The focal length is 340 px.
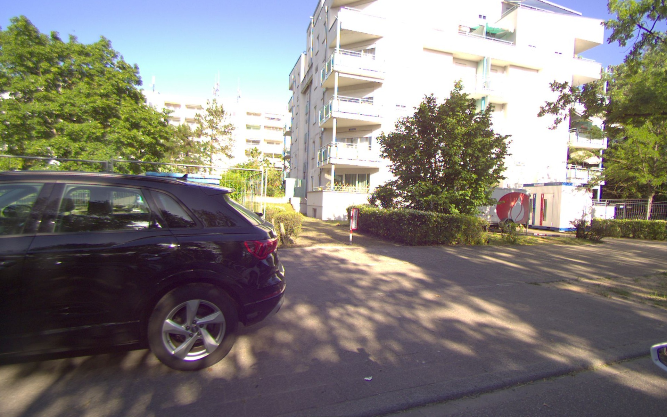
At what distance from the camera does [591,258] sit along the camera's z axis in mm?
9287

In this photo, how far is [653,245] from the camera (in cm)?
1290

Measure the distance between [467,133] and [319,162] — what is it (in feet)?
41.9

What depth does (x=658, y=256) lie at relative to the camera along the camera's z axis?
1049 centimetres

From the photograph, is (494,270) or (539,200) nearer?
(494,270)

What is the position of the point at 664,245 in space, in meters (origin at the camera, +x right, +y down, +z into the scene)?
(12.76, 1.27, 13.30)

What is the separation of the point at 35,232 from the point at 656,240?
2005cm

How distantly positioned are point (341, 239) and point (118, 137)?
51.9 ft

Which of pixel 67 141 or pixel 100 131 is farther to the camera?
pixel 100 131

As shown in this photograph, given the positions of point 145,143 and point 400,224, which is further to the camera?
point 145,143

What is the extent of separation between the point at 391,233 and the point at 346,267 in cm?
500

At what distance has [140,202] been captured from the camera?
2.86m

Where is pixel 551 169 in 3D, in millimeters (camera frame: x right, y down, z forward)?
(17009, -3144, 26994)

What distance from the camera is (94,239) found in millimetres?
2529

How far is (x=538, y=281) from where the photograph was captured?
656 centimetres

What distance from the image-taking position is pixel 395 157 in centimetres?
1263

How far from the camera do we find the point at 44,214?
8.29 feet

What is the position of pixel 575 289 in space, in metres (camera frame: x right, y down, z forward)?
(4.25, 1.34, 6.07)

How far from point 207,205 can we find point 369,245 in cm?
700

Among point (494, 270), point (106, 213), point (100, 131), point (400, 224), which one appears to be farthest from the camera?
point (100, 131)

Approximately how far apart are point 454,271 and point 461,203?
6.45m

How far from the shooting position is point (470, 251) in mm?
9414

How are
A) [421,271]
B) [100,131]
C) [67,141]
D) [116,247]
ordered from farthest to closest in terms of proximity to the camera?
[100,131], [67,141], [421,271], [116,247]
